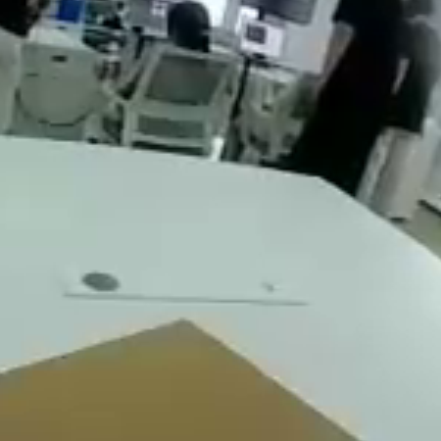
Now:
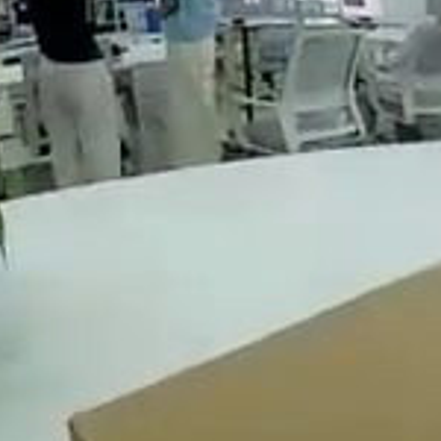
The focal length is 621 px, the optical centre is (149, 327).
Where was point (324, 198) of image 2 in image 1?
[129, 187]
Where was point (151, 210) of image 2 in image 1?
out of view
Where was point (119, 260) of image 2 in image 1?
out of view
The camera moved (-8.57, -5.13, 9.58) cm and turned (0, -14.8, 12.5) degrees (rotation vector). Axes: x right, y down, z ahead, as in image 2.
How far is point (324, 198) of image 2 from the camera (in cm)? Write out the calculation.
In image 1: (129, 187)
Lens distortion: too large to triangulate
Depth by eye: about 86.2 cm
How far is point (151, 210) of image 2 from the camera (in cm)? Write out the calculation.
In image 1: out of view, so can't triangulate
Depth by eye: about 89.0 cm
